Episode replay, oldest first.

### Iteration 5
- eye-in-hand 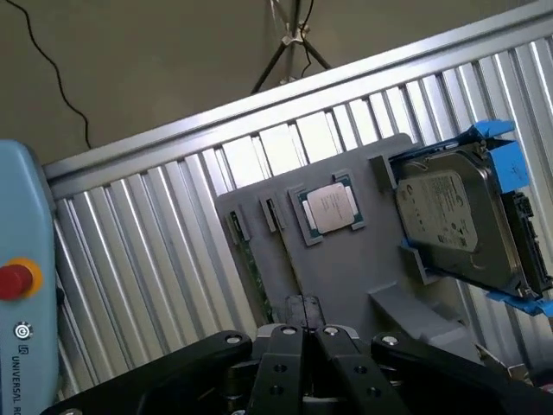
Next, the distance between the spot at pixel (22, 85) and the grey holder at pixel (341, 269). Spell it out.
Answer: One hundred thirty-nine centimetres

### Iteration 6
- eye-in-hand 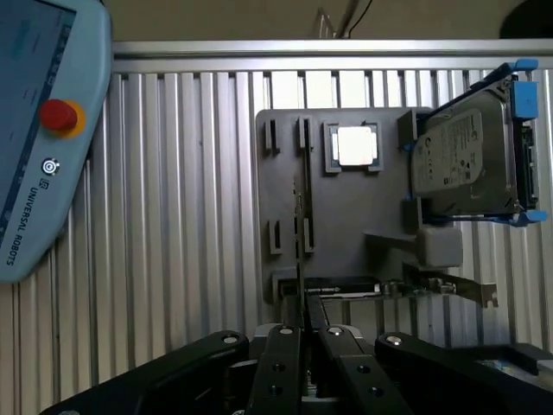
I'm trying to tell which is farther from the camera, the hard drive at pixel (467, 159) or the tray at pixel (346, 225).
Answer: The tray

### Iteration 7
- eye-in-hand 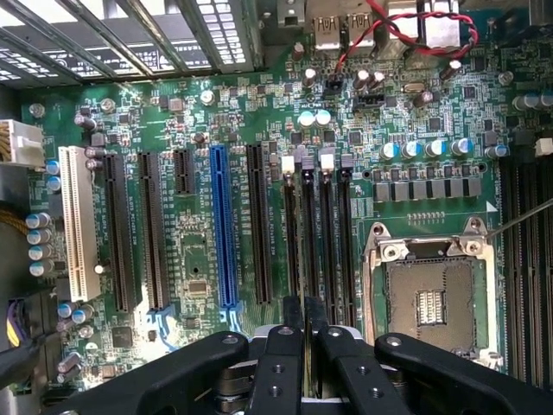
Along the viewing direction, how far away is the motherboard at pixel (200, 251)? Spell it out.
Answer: Twenty centimetres
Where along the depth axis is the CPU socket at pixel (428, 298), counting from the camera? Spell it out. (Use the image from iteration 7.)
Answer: Twenty centimetres
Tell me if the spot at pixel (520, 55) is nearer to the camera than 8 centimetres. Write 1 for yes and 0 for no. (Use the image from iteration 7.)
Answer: 0
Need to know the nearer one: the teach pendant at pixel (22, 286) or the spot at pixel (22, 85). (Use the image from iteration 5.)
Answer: The teach pendant at pixel (22, 286)
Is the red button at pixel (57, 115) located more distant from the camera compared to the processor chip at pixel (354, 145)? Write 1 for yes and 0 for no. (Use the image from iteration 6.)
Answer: 0
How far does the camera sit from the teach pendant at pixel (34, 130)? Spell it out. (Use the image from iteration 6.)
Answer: Thirty-three centimetres
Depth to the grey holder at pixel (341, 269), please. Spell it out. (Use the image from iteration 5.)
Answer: Thirty-five centimetres
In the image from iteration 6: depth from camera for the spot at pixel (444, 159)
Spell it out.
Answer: Thirty-one centimetres
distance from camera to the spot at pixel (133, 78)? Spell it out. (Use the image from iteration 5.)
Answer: One hundred twenty centimetres
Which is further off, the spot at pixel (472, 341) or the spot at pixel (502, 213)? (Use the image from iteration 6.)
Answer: The spot at pixel (472, 341)
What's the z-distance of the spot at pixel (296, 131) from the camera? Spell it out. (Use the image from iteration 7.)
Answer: Twenty centimetres
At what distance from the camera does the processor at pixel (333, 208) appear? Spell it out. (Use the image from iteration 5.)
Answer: Thirty-three centimetres
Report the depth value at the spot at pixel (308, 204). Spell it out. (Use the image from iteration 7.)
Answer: Twenty centimetres
